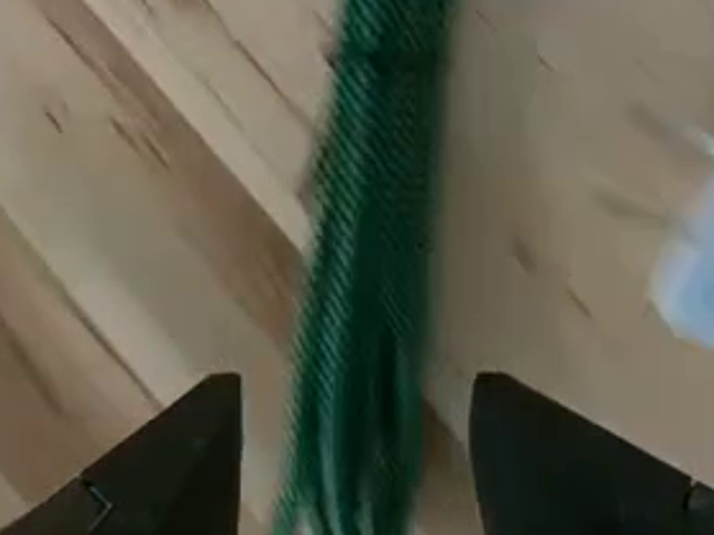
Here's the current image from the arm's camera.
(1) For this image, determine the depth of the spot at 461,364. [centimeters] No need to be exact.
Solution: ~15 cm
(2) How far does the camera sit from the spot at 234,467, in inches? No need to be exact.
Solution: ~4 in
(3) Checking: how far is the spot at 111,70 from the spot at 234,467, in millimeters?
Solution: ~98 mm
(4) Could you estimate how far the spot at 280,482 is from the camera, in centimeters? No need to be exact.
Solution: ~17 cm
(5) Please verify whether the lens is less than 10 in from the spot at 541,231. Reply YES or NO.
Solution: YES
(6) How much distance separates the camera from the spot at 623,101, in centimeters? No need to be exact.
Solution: ~14 cm
